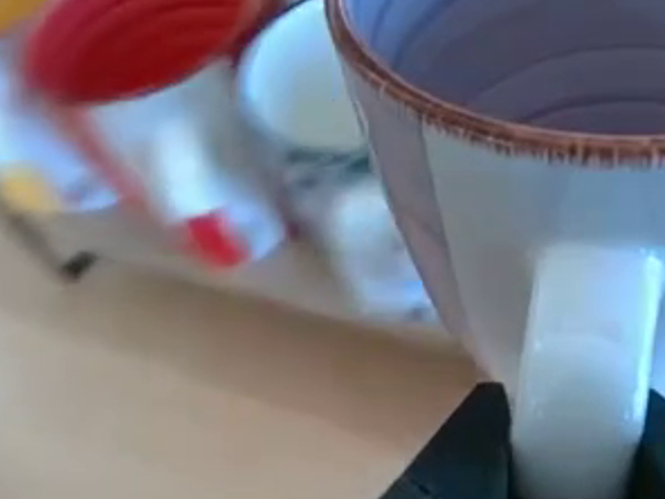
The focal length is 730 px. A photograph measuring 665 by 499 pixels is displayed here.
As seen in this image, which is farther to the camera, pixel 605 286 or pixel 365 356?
pixel 365 356

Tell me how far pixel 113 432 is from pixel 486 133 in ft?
1.024

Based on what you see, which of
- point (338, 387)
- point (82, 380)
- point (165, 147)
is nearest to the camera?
point (165, 147)

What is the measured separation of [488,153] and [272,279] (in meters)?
0.248

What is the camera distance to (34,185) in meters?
0.305

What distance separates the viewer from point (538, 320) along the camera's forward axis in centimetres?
8.6

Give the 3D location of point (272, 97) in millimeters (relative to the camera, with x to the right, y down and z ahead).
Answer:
(-17, -46, 232)

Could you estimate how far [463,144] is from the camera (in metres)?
0.089

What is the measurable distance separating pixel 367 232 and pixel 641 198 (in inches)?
5.49

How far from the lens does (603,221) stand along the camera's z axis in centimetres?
8.6

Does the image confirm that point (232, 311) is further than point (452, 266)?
Yes

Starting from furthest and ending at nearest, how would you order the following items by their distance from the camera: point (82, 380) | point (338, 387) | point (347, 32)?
point (82, 380)
point (338, 387)
point (347, 32)

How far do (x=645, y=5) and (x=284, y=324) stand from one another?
26.2cm

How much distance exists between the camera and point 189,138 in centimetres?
25.7

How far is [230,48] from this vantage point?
0.258 m

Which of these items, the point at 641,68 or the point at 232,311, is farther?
the point at 232,311

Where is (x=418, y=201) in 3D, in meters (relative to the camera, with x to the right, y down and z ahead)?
(0.012, -0.007, 0.105)

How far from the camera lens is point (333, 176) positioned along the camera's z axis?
0.736ft

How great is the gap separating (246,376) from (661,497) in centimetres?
30.0

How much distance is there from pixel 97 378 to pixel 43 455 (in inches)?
1.62

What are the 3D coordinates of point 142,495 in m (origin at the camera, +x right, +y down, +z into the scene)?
(-0.081, 0.107, 0.333)

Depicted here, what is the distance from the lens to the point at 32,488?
0.351m

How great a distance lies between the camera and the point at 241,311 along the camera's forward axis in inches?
15.00
